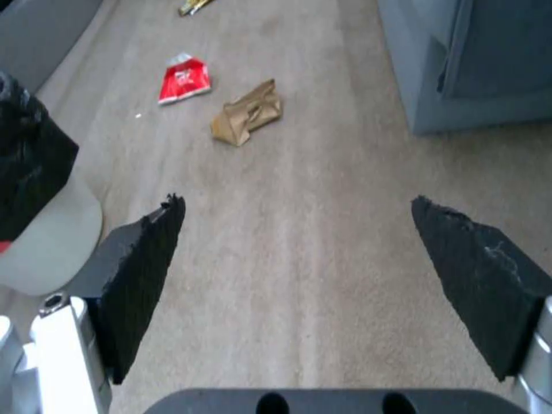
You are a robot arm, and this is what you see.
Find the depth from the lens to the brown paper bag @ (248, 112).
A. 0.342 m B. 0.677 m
B.
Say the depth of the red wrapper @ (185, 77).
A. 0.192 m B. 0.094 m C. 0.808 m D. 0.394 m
C.
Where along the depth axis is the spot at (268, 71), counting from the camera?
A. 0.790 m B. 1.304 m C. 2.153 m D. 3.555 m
A.
